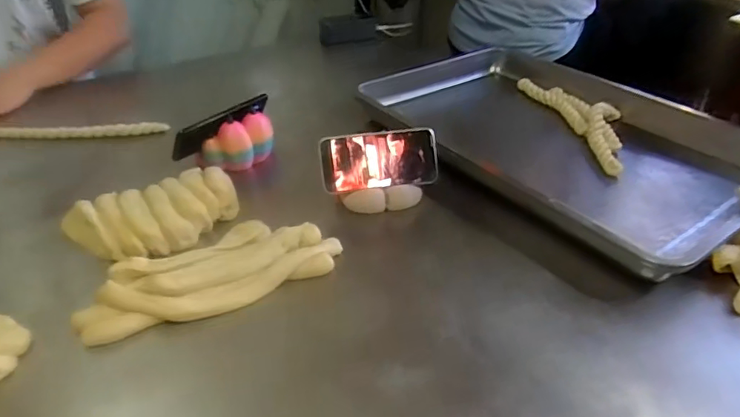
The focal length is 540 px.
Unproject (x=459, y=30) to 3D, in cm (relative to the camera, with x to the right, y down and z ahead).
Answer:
(25.2, -50.2, 151.2)

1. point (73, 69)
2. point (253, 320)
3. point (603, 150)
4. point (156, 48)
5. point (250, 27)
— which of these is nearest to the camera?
point (253, 320)

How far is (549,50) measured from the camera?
53.57 inches

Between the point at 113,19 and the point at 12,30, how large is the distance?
0.18m

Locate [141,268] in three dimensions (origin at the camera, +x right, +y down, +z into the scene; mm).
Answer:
(-247, 66, 583)

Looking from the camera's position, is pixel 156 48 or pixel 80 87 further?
pixel 156 48

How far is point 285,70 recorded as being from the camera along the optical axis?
127.8cm

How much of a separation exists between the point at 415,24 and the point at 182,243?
139.1 centimetres

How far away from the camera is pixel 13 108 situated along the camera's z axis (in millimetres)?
964

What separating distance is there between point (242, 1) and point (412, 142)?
3.931 ft

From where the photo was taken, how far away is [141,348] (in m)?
0.52

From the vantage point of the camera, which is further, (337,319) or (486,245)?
(486,245)

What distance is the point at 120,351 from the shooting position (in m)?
0.51

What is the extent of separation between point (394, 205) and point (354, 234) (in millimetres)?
66

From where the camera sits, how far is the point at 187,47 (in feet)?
5.30

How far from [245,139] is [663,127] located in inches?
26.87

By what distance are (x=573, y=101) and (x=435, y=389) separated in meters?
0.67

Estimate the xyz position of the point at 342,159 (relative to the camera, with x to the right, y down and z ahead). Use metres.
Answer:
(-0.036, -0.065, 0.709)

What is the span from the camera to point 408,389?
1.582 feet

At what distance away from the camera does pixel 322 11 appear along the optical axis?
1843 millimetres

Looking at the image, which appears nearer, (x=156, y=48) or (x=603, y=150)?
(x=603, y=150)

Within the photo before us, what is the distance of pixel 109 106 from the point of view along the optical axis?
1.11 m

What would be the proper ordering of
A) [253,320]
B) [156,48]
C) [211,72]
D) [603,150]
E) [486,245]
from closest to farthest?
[253,320], [486,245], [603,150], [211,72], [156,48]
